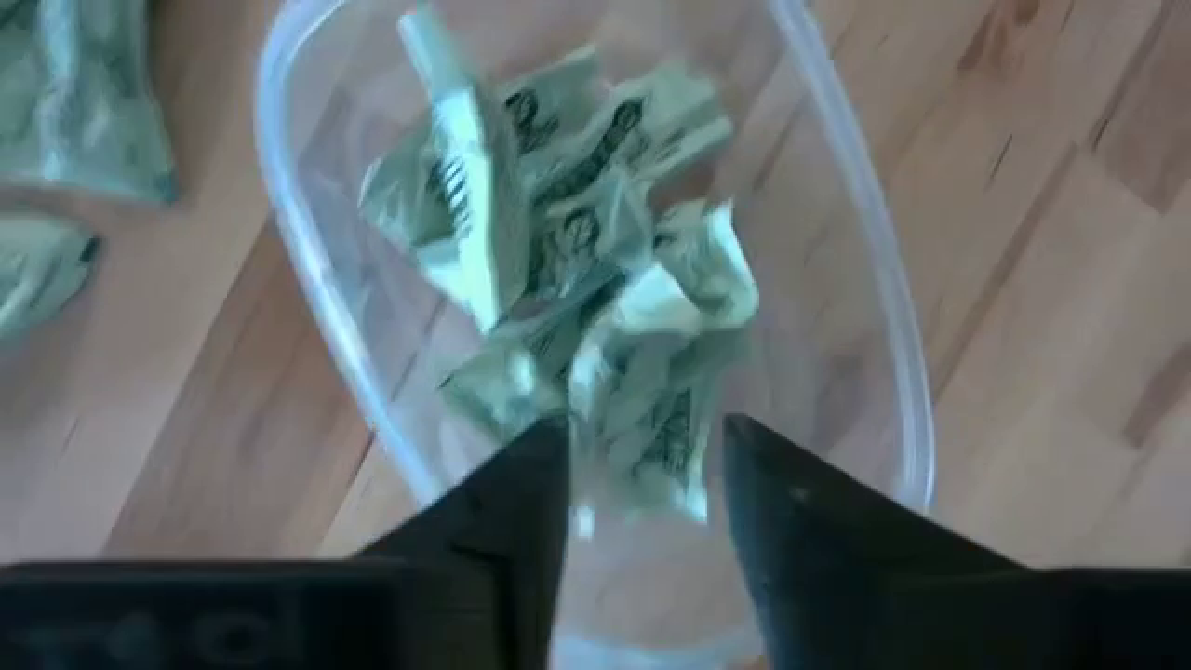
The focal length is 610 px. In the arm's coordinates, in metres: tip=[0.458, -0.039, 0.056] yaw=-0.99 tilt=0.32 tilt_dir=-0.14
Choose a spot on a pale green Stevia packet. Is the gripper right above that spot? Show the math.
Pale green Stevia packet: at (84, 140)
Going straight down, the gripper lands at: (620, 413)
Gap right in the picture ≈ -0.107 m
Gap up in the picture ≈ 0.058 m
Picture right, in the arm's axes = (cos(yaw), sin(yaw)) = (cos(-0.99), sin(-0.99)) = (0.549, -0.836)
Picture up, in the arm's axes = (-sin(yaw), cos(yaw)) = (0.836, 0.549)
Move = gap right × picture right + gap up × picture up = -0.107 × (0.549, -0.836) + 0.058 × (0.836, 0.549) = (-0.010, 0.121) m
Goal = tip + move = (0.458, -0.039) + (-0.010, 0.121) = (0.448, 0.082) m
Length of the move = √((-0.010)² + 0.121²) = 0.121 m
Lined up (within 0.02 m)? 0.121 ≥ 0.02, so no
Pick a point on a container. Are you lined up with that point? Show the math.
Container: at (655, 613)
Going straight down, the gripper lands at: (620, 413)
Gap right in the picture ≈ 0.017 m
Gap up in the picture ≈ -0.066 m
Picture right, in the arm's axes = (cos(yaw), sin(yaw)) = (cos(-0.99), sin(-0.99)) = (0.549, -0.836)
Picture up, in the arm's axes = (-sin(yaw), cos(yaw)) = (0.836, 0.549)
Move = gap right × picture right + gap up × picture up = 0.017 × (0.549, -0.836) + (-0.066) × (0.836, 0.549) = (-0.046, -0.050) m
Goal = tip + move = (0.458, -0.039) + (-0.046, -0.050) = (0.412, -0.089) m
Length of the move = √((-0.046)² + (-0.050)²) = 0.068 m
Lined up (within 0.02 m)? 0.068 ≥ 0.02, so no
